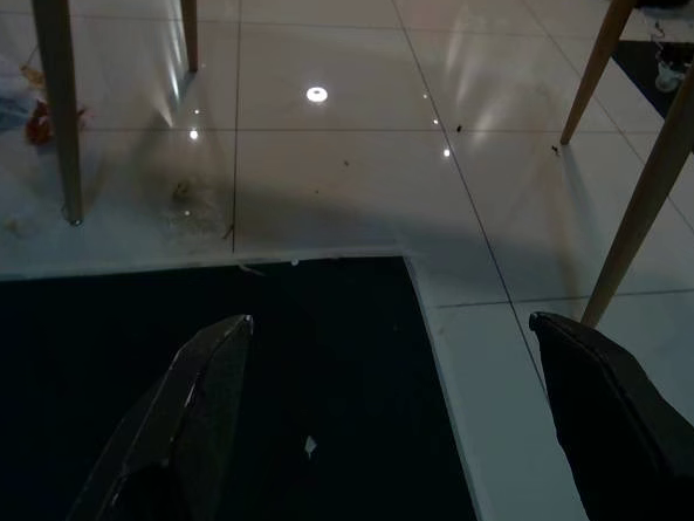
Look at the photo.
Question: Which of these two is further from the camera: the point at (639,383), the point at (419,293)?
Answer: point at (419,293)

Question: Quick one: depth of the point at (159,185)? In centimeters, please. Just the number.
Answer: 112.2

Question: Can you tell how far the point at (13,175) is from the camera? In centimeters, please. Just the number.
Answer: 110.5

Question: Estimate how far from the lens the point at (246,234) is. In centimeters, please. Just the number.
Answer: 105.3

